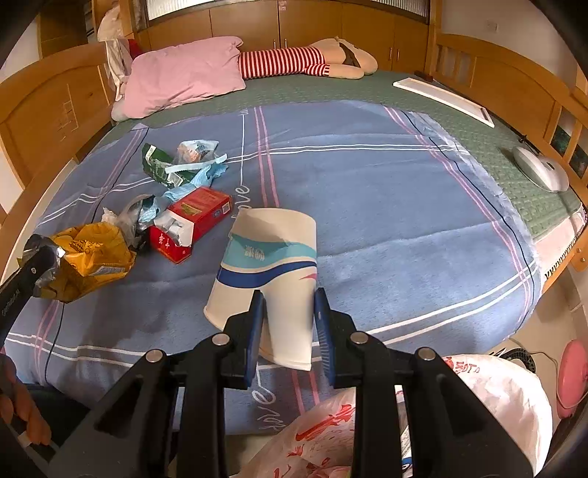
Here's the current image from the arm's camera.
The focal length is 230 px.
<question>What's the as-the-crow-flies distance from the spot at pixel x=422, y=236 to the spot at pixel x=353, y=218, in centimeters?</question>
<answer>~9 centimeters</answer>
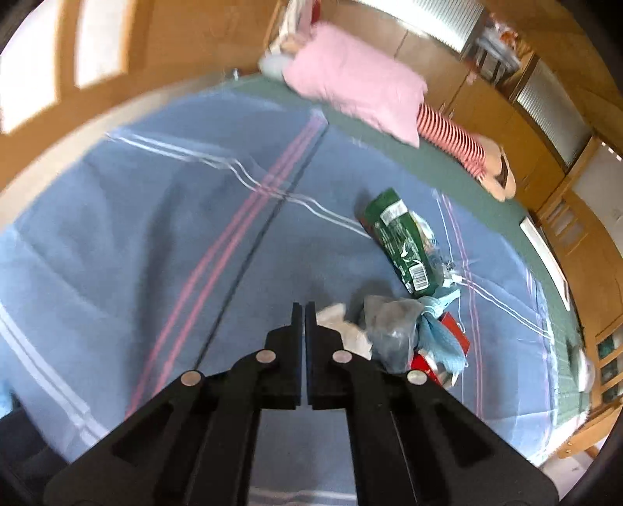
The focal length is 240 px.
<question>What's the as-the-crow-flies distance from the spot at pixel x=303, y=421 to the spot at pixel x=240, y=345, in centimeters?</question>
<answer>~8 centimeters</answer>
